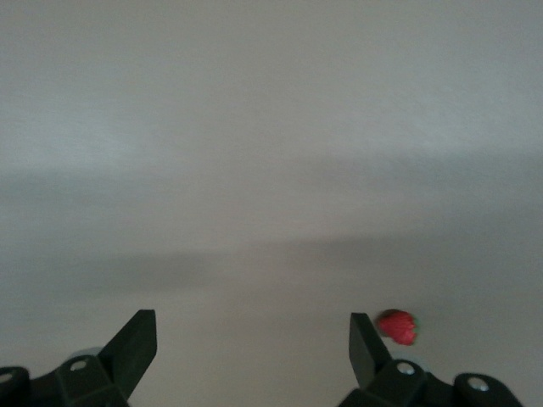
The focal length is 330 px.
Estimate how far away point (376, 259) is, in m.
0.32
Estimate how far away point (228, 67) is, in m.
0.29
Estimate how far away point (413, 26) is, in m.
0.29
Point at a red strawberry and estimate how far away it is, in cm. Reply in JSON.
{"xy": [399, 324], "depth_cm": 31.5}
